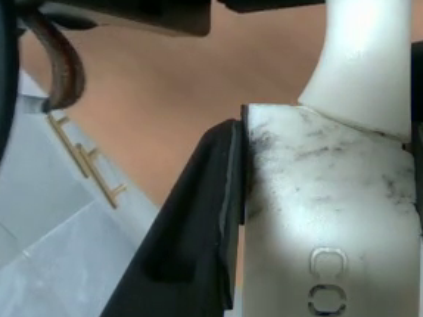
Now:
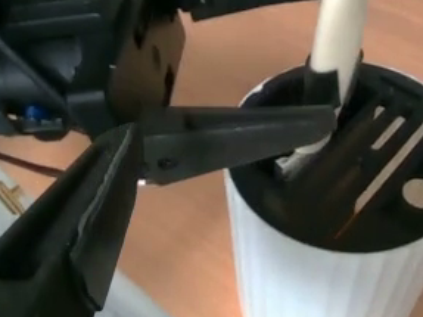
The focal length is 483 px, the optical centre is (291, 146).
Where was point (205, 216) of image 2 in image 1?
hidden
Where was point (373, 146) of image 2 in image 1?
out of view
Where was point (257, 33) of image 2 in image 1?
hidden
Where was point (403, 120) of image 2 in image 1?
out of view
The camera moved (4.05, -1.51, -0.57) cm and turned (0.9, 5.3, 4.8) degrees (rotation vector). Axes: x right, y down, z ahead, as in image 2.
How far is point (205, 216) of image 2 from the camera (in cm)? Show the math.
Match in image 1: hidden, so can't triangulate
Depth: about 49.5 cm
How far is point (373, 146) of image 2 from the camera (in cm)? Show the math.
Match in image 1: out of view, so can't triangulate
Depth: about 28.8 cm
